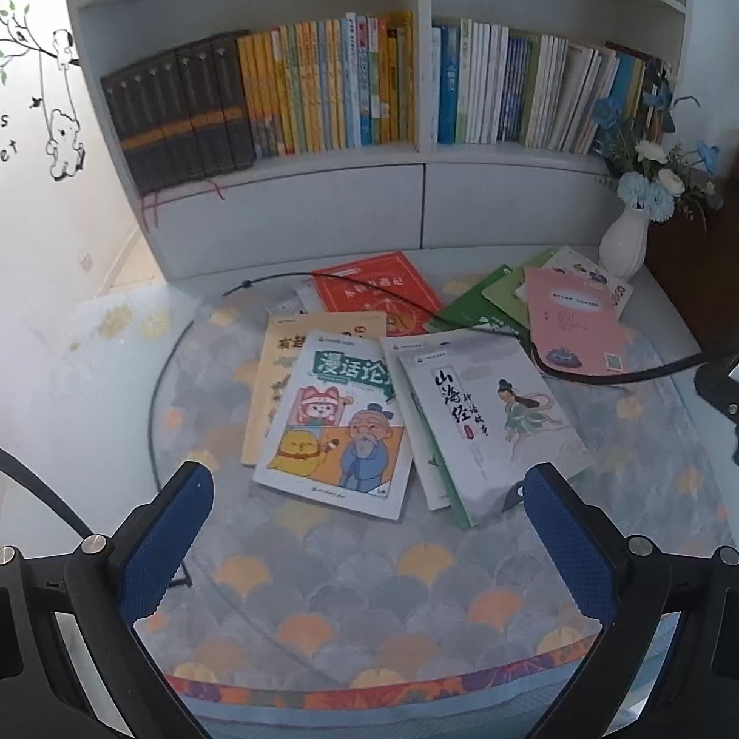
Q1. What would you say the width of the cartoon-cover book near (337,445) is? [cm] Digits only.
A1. 16.7

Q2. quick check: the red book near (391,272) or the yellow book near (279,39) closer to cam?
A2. yellow book

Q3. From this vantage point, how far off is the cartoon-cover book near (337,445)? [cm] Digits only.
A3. 44.2

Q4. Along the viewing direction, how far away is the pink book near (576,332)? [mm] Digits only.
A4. 500

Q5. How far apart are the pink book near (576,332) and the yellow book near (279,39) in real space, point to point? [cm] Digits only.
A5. 61.5

